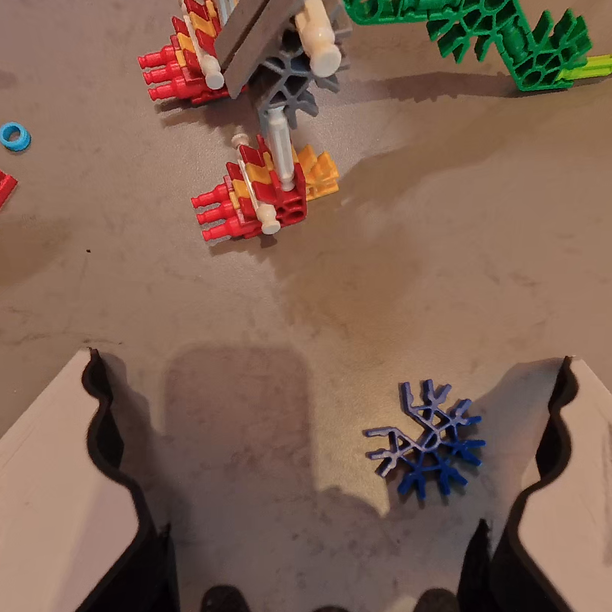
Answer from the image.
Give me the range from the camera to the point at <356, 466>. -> 128 millimetres.
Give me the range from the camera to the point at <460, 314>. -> 142 millimetres.
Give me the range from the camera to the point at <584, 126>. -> 161 millimetres.
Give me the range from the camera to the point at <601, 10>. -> 176 millimetres.
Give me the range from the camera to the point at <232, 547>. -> 122 millimetres.
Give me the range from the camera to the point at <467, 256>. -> 149 millimetres.
